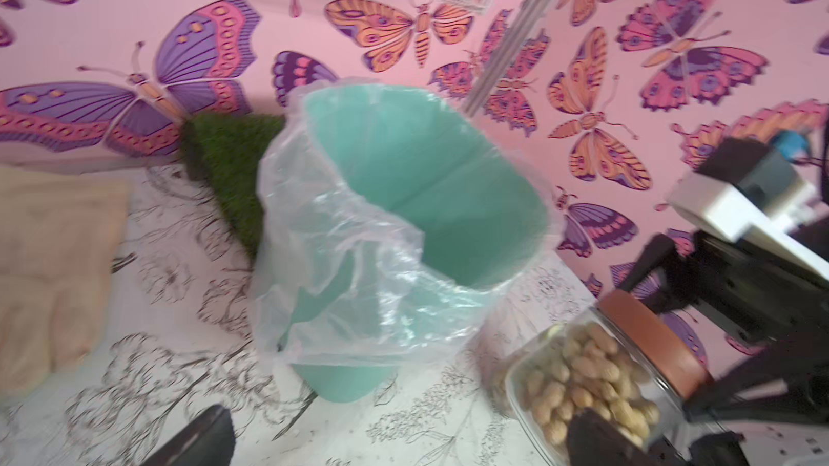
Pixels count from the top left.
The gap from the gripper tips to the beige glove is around 43.7 cm.
